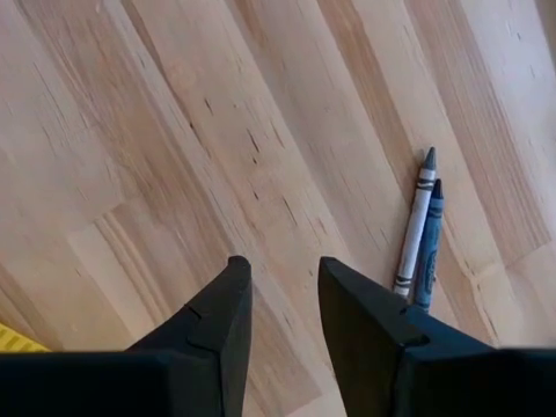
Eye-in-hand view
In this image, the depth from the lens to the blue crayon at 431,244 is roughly 23.2 centimeters.
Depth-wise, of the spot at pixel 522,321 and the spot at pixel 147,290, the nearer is the spot at pixel 147,290.
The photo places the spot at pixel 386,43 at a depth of 21.0 centimeters.
